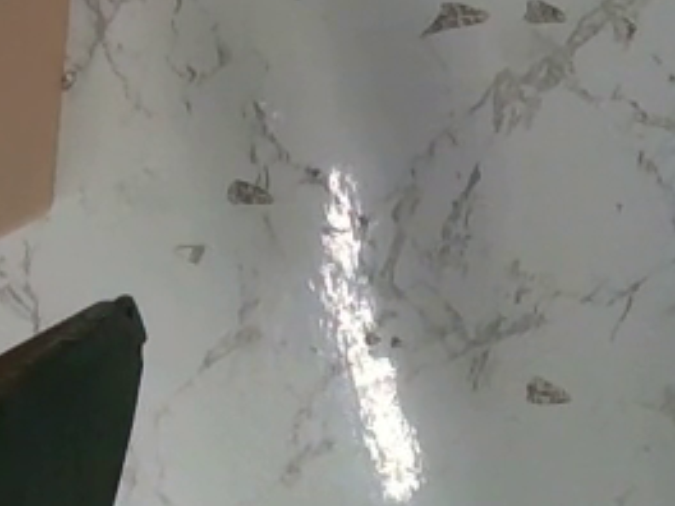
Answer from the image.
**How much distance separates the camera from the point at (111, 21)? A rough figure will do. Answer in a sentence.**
The camera is 9 inches from the point at (111, 21).

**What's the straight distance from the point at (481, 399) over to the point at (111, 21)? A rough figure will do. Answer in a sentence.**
I'd say 5 inches.

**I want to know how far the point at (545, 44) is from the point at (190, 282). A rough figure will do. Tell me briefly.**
Roughly 4 inches.

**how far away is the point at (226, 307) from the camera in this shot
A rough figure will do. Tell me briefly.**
10 inches.

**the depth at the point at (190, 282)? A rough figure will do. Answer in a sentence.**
The depth is 10 inches.

